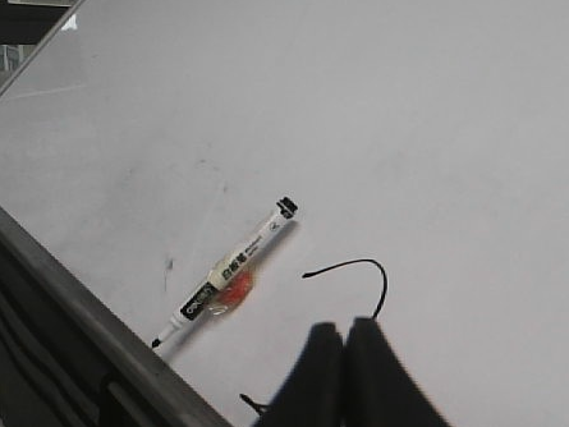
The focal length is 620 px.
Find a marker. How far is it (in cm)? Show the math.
Location: (239, 257)
Edges: (153, 345), (292, 202)
Apparent size = sqrt((292 - 153)**2 + (345 - 202)**2) = 199 px
True size ~ 13.7 cm
Depth = focal length * true size / apparent size = 620 * 13.7 / 199 = 42.7 cm
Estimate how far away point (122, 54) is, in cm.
73.3
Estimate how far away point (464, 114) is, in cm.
42.7
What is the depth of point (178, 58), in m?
0.66
